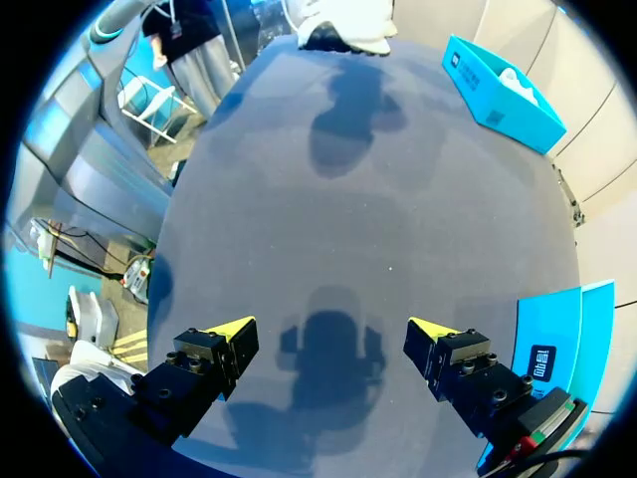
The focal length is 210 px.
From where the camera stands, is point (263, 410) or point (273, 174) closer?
Point (263, 410).
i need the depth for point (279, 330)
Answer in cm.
About 25.0 cm.
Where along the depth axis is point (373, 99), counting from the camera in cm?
About 36.9 cm.
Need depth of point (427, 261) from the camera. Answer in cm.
About 27.0 cm.
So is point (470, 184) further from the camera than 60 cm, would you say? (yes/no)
No.
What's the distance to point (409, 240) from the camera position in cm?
About 27.9 cm.
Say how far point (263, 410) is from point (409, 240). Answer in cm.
About 32.2 cm.
